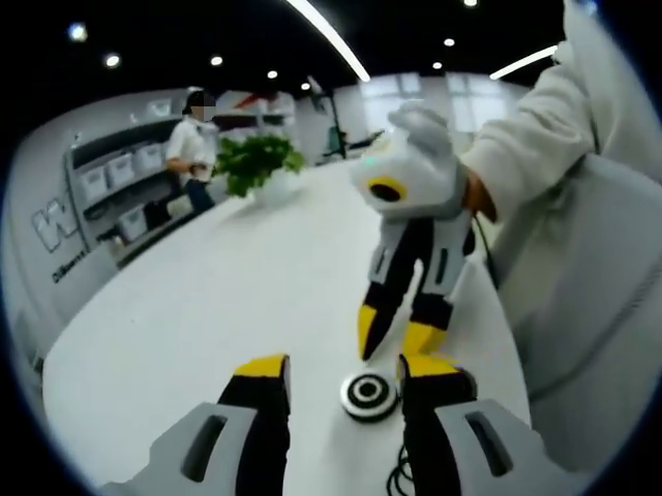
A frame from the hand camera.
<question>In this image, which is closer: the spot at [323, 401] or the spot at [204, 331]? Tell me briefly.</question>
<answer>Pretty sure it's the spot at [323, 401].</answer>
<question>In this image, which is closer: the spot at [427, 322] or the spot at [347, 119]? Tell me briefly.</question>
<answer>Pretty sure it's the spot at [427, 322].</answer>
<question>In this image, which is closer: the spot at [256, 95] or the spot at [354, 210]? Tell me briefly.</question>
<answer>Pretty sure it's the spot at [354, 210].</answer>
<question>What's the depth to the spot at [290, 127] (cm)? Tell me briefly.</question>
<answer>Maybe 363.8 cm.</answer>
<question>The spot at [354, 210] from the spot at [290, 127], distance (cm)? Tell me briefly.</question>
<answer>approx 396.5 cm</answer>
